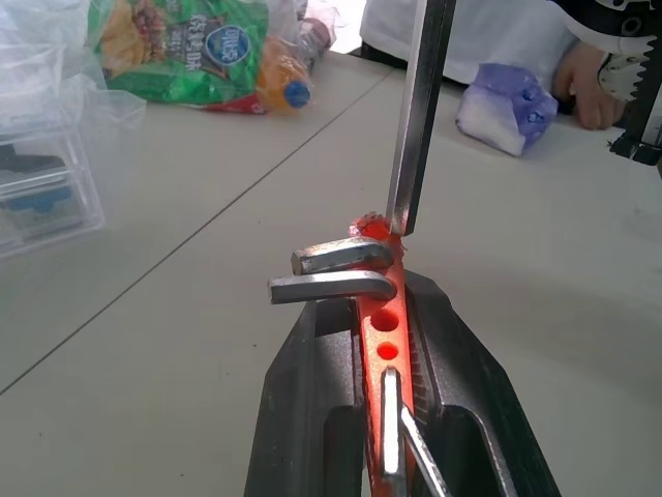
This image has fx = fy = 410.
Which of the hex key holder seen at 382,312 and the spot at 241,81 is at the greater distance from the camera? spot at 241,81
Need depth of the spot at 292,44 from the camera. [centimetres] 51.7
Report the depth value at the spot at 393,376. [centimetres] 6.4
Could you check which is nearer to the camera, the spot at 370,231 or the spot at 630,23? spot at 370,231
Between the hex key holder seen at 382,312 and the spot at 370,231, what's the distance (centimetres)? 1.6
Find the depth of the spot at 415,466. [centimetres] 6.0
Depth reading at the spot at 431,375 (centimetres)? 6.3
